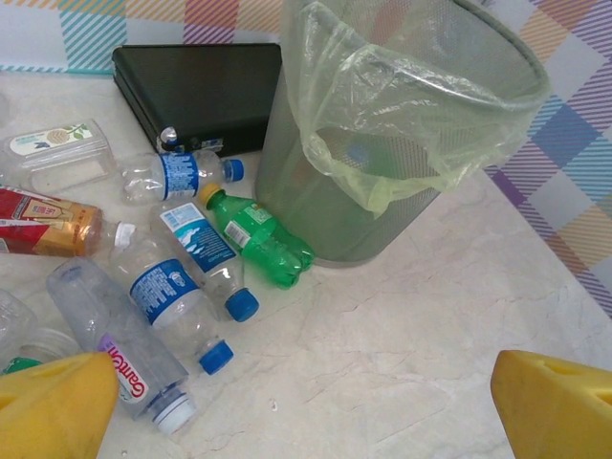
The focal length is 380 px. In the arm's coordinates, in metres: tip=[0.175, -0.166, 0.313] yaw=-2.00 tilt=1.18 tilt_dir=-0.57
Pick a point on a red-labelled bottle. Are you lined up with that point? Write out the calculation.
Red-labelled bottle: pixel (43, 223)
Spot straight below the gripper: below the image
Offset right in the image ≈ -0.177 m
Offset up in the image ≈ 0.202 m
Image right, in the arm's axes = (cos(yaw), sin(yaw)) = (cos(-2.00), sin(-2.00)) = (-0.416, -0.909)
Image up, in the arm's axes = (-sin(yaw), cos(yaw)) = (0.909, -0.416)
Move = offset right × image right + offset up × image up = -0.177 × (-0.416, -0.909) + 0.202 × (0.909, -0.416) = (0.257, 0.077) m
New position = tip + move = (0.175, -0.166) + (0.257, 0.077) = (0.432, -0.089) m
Length of the move = √(0.257² + 0.077²) = 0.268 m
Lined up (within 0.02 m)? 0.268 ≥ 0.02, so no
